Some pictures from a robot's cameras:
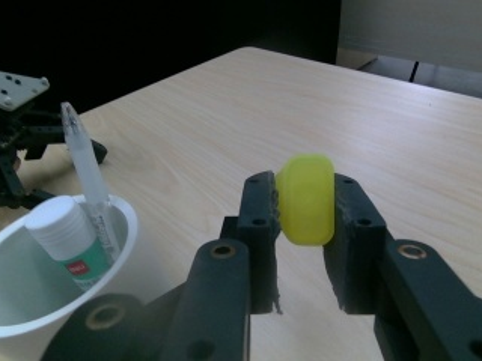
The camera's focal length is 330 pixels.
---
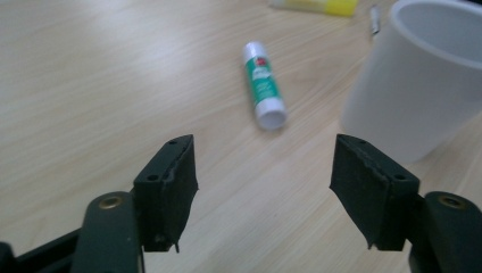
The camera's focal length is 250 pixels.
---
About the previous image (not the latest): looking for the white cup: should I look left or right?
Left
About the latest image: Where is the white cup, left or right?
Right
